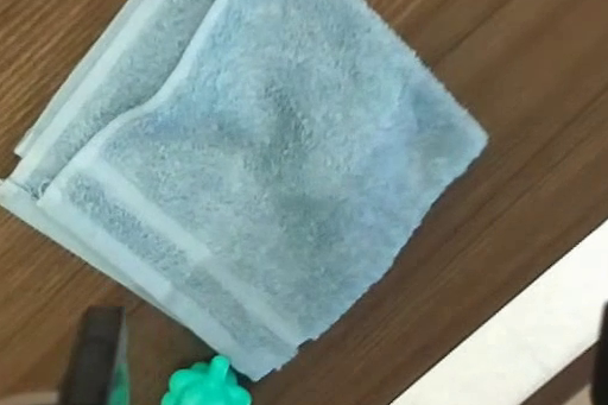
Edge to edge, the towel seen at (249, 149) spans 18.5 centimetres.
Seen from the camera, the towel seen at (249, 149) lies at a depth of 42.1 centimetres.
